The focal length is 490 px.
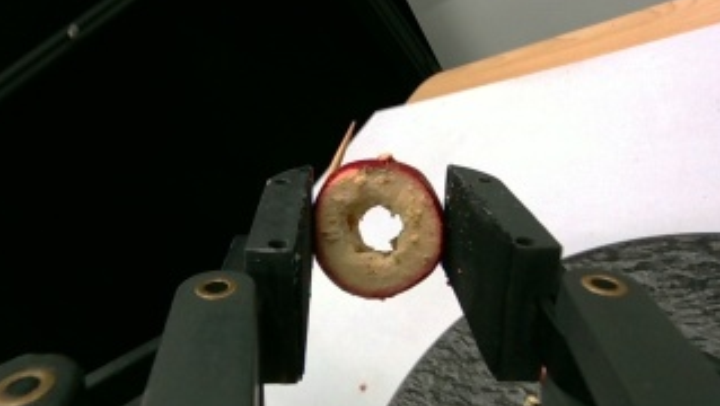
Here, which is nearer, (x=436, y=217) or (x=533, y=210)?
(x=436, y=217)

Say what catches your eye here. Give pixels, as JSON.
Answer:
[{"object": "red cored fruit ring", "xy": [380, 231]}]

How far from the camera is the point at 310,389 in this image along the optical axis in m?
0.299

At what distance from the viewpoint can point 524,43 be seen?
1529mm

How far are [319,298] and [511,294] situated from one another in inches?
12.08

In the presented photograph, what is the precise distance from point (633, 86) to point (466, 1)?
1367 millimetres

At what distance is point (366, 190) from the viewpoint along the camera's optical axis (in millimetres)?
91

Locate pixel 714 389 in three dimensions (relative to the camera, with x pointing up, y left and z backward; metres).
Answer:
(-0.019, -0.036, -0.052)

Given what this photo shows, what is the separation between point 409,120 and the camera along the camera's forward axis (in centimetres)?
52.6

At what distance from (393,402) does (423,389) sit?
0.047 feet

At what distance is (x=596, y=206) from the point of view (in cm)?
26.4

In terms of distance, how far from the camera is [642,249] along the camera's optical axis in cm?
20.0

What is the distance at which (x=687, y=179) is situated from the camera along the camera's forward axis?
0.239 metres

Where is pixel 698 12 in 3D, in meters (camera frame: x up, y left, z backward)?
(0.140, -0.247, -0.360)

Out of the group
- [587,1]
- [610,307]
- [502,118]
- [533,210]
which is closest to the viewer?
[610,307]

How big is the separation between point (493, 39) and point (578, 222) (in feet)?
4.809

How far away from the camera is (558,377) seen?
7.0cm

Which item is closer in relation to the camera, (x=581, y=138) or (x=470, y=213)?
(x=470, y=213)
